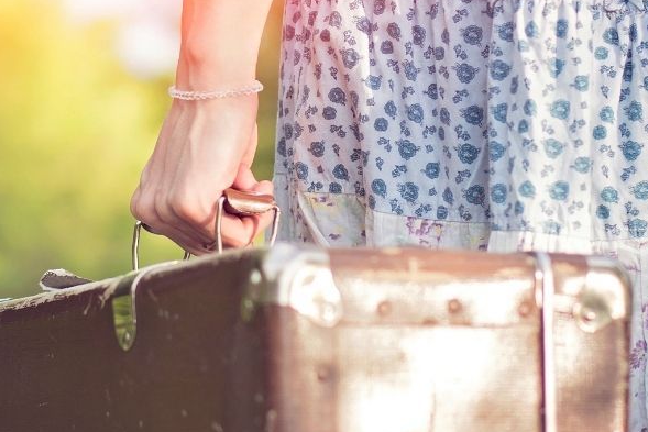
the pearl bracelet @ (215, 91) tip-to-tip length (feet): 0.2
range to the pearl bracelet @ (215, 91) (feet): 4.5
